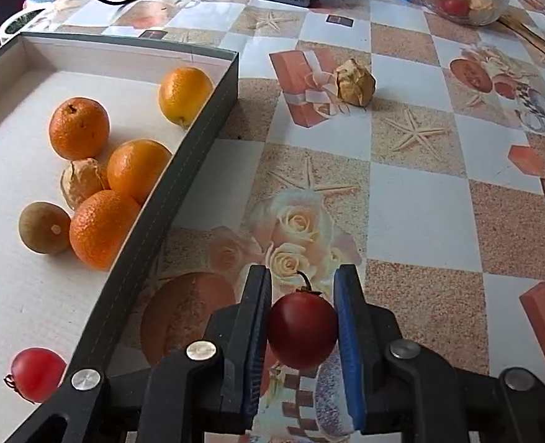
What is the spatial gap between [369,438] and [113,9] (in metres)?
0.437

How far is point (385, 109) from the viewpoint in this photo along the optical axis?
0.252 meters

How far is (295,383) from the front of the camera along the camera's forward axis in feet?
0.492

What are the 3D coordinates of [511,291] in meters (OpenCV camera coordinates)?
(0.125, 0.040, 0.172)

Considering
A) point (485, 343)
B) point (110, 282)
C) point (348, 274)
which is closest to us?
point (348, 274)

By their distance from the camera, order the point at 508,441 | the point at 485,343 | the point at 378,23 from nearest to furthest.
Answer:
the point at 508,441 → the point at 485,343 → the point at 378,23

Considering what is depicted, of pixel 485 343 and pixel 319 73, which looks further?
pixel 319 73

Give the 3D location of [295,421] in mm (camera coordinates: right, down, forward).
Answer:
(8, 81, 140)

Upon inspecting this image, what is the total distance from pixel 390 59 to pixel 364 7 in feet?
0.365

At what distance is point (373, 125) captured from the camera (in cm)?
24.2

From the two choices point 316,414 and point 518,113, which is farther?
point 518,113

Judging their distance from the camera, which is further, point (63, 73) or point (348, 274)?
point (63, 73)

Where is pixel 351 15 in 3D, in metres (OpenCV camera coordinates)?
(0.078, -0.206, 0.338)

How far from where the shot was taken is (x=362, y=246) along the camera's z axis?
0.622ft

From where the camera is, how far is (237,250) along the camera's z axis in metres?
0.187

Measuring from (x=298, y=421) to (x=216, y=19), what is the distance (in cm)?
33.3

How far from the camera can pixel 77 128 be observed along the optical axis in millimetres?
191

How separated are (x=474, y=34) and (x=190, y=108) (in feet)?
1.070

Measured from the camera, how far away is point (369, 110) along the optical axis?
25.0 centimetres

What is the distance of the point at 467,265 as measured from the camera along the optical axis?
18.2 centimetres

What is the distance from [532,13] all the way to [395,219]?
0.477 meters

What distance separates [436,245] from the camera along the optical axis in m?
0.190

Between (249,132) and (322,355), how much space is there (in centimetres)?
16.1
